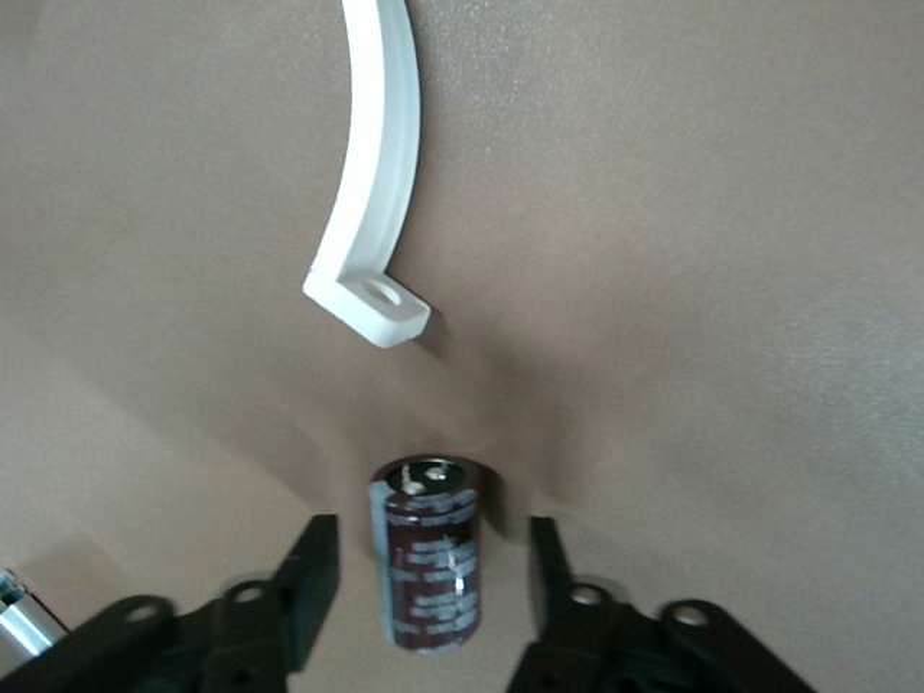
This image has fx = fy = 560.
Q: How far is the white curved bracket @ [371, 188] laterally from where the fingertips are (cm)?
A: left: 1.1 centimetres
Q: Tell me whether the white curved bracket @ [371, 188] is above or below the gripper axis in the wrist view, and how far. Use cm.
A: up: 10.2 centimetres
